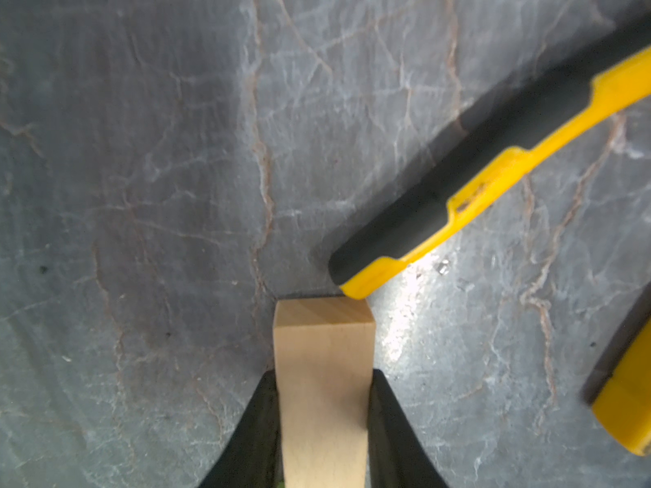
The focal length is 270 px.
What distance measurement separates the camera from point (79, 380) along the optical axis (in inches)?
4.26

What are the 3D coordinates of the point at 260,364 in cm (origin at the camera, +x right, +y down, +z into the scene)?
(-2.4, 4.2, 10.4)

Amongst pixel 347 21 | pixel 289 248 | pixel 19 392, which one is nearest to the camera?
pixel 347 21

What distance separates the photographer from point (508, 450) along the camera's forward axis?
0.394 ft

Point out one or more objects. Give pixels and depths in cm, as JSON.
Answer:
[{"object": "tan block", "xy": [322, 338], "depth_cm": 8.0}]

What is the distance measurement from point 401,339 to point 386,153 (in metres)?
0.061

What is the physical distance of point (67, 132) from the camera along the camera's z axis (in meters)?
0.076

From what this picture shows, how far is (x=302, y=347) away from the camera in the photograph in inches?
3.17

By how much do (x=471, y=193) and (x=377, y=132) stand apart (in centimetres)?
2.9

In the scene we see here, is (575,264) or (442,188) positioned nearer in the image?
(442,188)

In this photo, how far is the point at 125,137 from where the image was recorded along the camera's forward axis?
0.076 m

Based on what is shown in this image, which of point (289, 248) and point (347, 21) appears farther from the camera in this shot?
point (289, 248)

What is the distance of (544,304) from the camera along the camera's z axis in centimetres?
9.5

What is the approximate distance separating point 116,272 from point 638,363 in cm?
18.0

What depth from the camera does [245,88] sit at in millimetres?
72

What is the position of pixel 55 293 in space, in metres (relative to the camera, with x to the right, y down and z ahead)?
(-0.093, 0.016, 0.094)

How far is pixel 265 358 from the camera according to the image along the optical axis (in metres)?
0.103

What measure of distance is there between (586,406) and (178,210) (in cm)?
16.7
